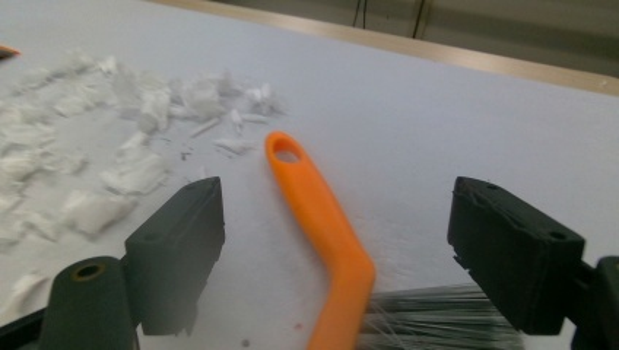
- Which has the lower depth value, the bristles located at x=440, y=323 or the spot at x=596, y=196?
- The bristles located at x=440, y=323.
- Estimate the distance between the camera and the spot at x=170, y=289.
- 6.6cm.
- Farther one, the orange handle located at x=321, y=212 or the spot at x=567, y=178?
- The spot at x=567, y=178.
- How far is the spot at x=28, y=177 from where the picture was taken?
- 18.4cm.
- How far do you reckon the bristles located at x=440, y=323 is from the spot at x=34, y=226?
- 19.3cm.
- In this image, is the spot at x=412, y=207 over 32cm away from the camera? Reply YES or NO.
- NO.
- Does the camera see the spot at x=34, y=226 from a shorter distance than the spot at x=283, y=107? Reply YES or NO.
- YES.
